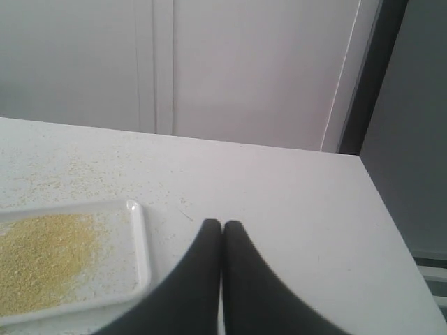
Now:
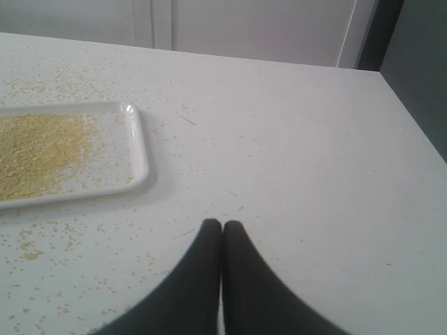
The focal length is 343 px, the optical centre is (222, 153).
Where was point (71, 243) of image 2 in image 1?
out of view
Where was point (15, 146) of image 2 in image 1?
[35, 252]
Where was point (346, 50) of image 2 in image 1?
[333, 119]
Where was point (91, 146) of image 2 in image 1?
[101, 249]
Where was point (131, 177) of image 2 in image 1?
[136, 282]
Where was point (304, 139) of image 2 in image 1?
[289, 234]
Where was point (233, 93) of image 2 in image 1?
[227, 183]
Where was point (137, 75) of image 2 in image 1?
[142, 166]
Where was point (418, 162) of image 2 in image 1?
[388, 259]
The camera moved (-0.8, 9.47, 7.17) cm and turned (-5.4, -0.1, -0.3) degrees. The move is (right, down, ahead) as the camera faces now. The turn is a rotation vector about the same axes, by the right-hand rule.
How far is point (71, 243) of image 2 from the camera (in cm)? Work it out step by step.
Same point in image 1: out of view, so can't triangulate
Depth by eye: about 31.1 cm
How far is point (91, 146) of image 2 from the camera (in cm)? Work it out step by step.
Same point in image 1: (101, 249)
Lens distortion: small
Corrected for the turn = (101, 249) rotated by (5.4, 0.1, 0.3) degrees = (104, 214)
Parallax in y = 214 - 146 = 68 px
Pixels from centre = 214 - 153 = 61 px
Depth = (focal length * move down - pixels from centre * move ahead) / parallax = (343 * 9.47 - 61 * 7.17) / 68 = (3248.21 - 437.37) / 68 = 2810.84 / 68 = 41.3 cm
